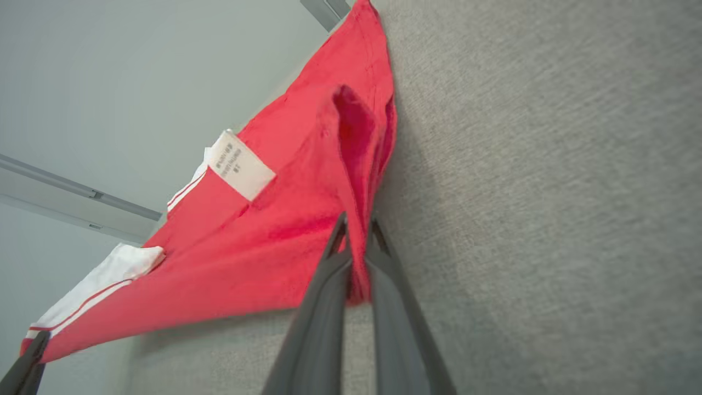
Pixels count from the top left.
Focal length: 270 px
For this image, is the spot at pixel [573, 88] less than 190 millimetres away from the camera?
Yes

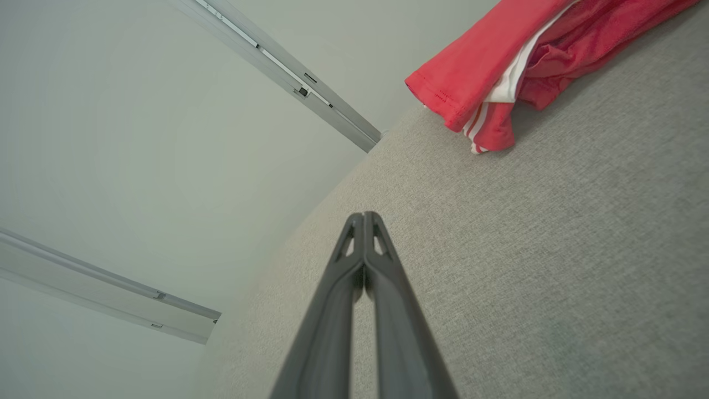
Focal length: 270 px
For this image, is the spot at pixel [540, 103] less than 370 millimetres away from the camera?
Yes

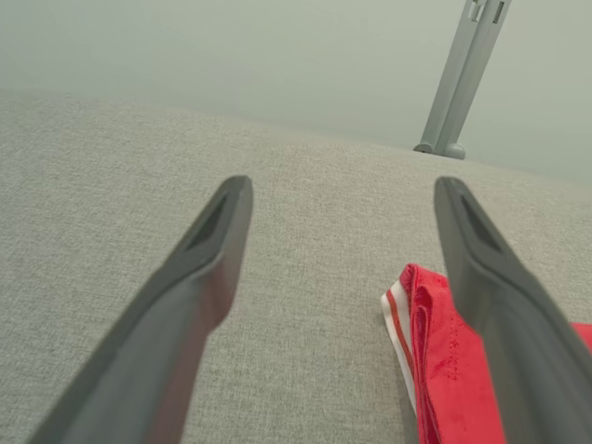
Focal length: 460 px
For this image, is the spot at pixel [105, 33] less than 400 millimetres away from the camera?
No

